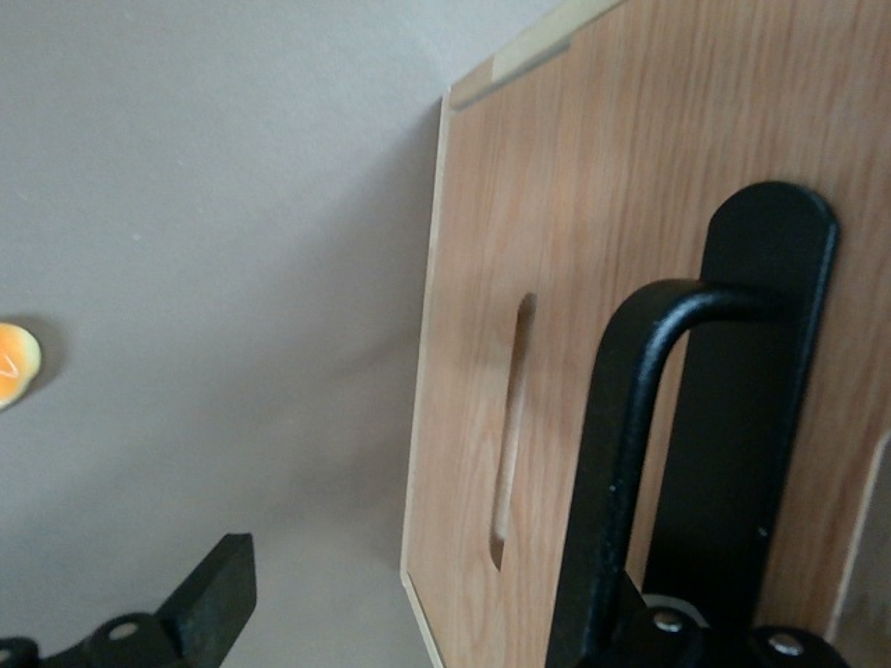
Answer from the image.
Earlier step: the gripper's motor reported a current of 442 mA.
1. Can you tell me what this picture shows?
It shows a wood-grain panel with a black handle and a narrow slot, next to a plain grey surface with a small orange and cream item at the left edge.
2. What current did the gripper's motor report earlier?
442 mA
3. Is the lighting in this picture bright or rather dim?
The lighting is rather dim, with soft shadows on the grey surface.
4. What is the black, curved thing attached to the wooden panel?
A black pull handle
5. Is the handle bar at (627,461) less than 60 mm from where the fingers end? Answer yes or no.
No
